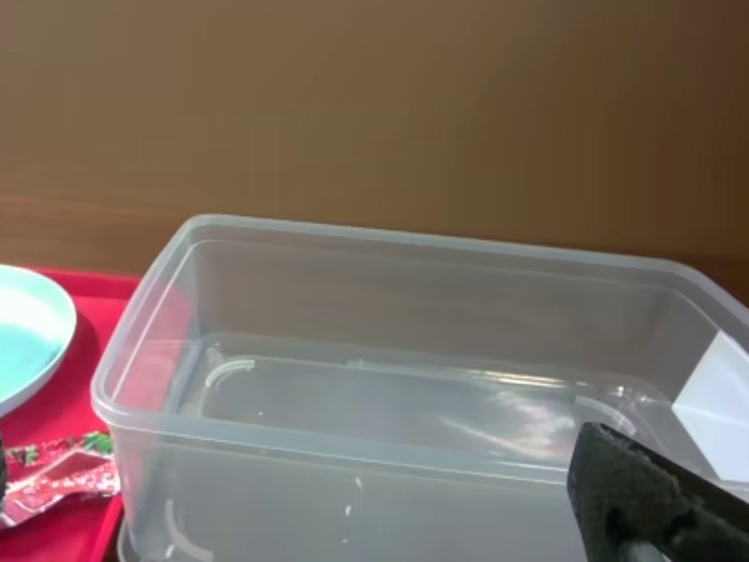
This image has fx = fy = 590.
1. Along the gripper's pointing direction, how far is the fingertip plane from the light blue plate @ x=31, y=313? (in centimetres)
28.4
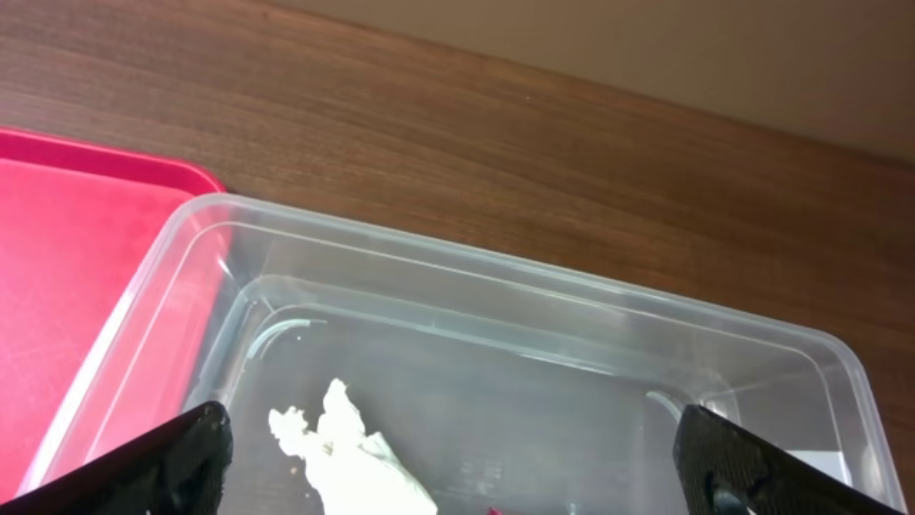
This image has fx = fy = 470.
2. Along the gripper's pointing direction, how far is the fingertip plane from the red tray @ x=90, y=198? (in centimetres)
19.7
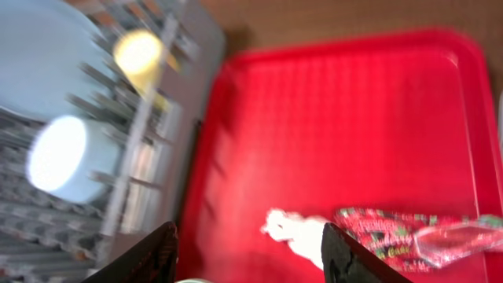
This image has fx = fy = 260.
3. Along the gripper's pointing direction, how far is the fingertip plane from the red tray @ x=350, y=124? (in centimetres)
19.4
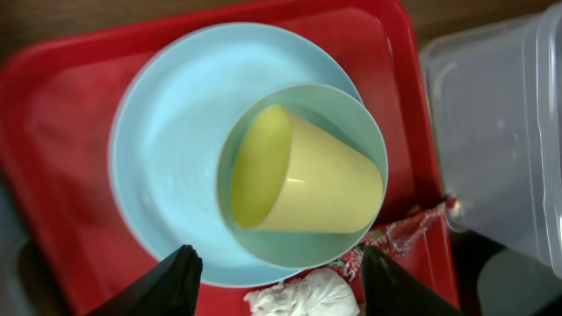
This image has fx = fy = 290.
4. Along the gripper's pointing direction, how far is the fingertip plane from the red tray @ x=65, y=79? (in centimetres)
11.2
